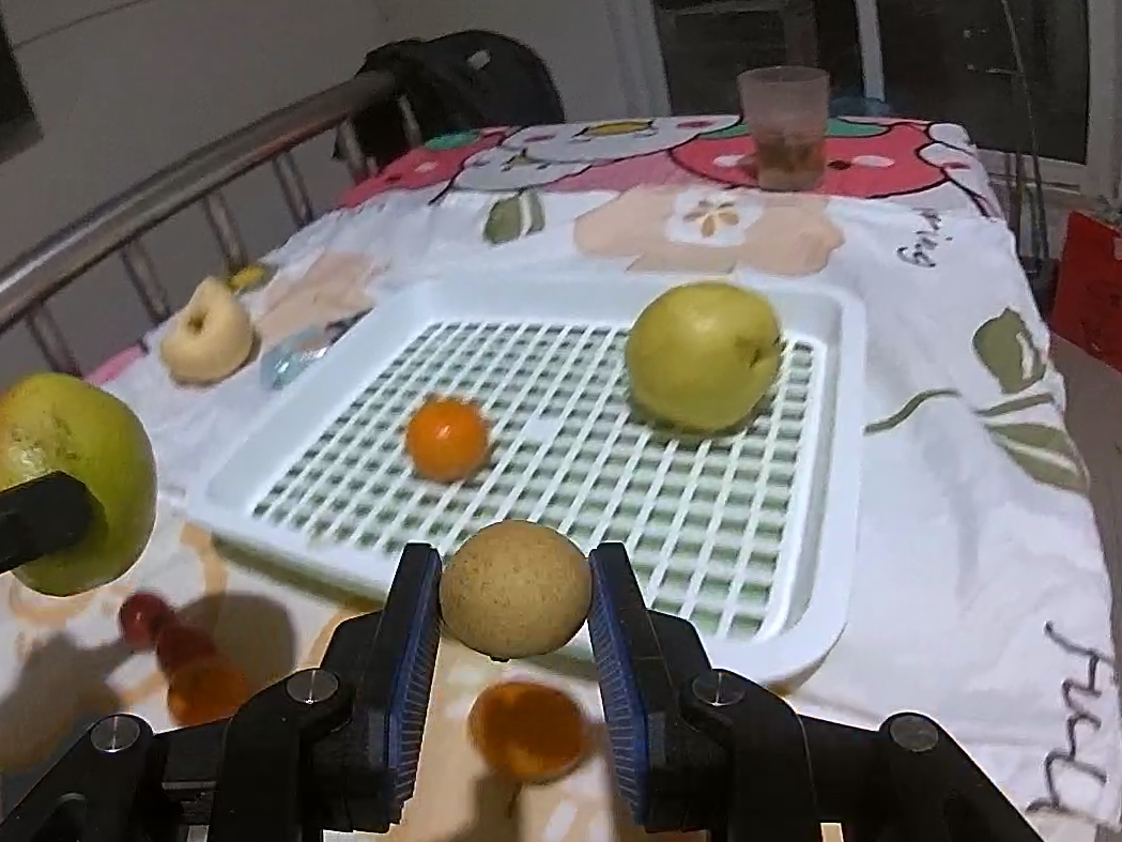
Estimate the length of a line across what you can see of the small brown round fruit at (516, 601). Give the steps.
True size ≈ 2.4 cm
Edge pixels: (516, 520), (516, 657)
Size in the image = 657 - 520 = 137 px
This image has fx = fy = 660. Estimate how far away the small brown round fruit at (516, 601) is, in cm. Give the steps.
Distance = focal length * true size / size in the image = 660 * 2.4 / 137 = 11.6 cm
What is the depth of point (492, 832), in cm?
18.4
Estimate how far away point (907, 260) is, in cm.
40.8
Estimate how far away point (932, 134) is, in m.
0.620
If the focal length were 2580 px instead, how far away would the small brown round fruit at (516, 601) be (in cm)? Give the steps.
Distance = focal length * true size / size in the image = 2580 * 2.4 / 137 = 45.2 cm
